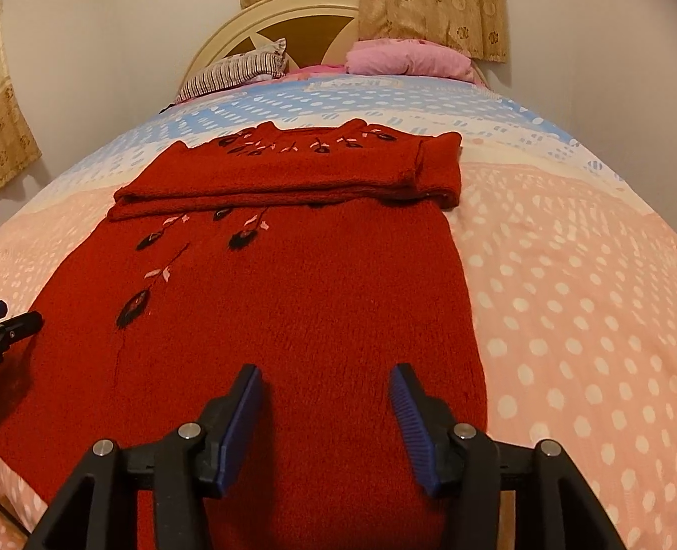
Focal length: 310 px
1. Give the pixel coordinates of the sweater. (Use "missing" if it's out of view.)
(296, 297)
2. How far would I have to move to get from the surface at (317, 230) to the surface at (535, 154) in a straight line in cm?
about 36.0 cm
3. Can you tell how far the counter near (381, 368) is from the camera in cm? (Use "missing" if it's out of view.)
missing
